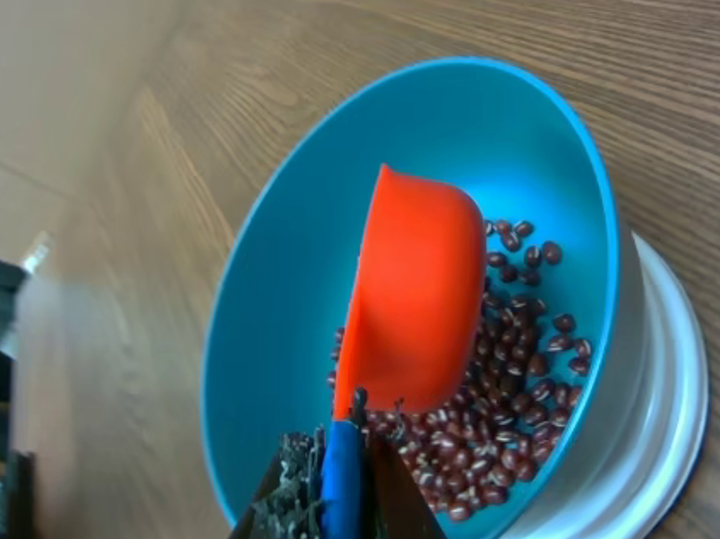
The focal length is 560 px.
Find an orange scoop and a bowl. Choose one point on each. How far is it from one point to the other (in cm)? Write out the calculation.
Orange scoop: at (415, 307), depth ≈ 12.2 cm
Bowl: at (459, 120), depth ≈ 20.4 cm
Difference across the image ≈ 6.7 cm
Depth difference = 20.4 - 12.2 = 8.2 cm
Total distance = √(difference across the image² + depth difference²) = √(6.7² + 8.2²) = 10.6 cm
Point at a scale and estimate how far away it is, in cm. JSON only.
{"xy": [616, 485], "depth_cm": 16.3}
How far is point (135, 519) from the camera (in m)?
0.41
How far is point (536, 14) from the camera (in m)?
0.31
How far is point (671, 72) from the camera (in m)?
0.24
